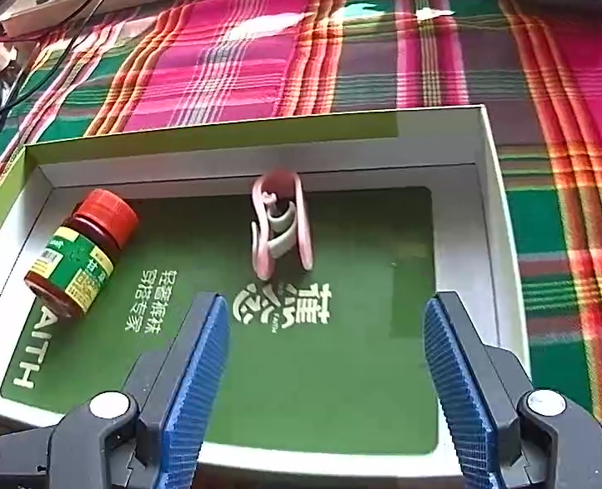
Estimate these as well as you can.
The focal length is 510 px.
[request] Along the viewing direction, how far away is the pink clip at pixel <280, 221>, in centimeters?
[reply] 21.2 cm
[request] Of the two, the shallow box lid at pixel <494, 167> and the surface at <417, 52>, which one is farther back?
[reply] the surface at <417, 52>
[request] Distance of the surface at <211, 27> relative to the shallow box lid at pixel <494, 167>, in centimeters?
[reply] 26.4 cm
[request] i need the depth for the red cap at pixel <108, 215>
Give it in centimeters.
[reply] 22.1 cm
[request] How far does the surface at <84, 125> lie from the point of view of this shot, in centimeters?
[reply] 31.1 cm
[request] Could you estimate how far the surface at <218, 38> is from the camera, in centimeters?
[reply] 34.4 cm
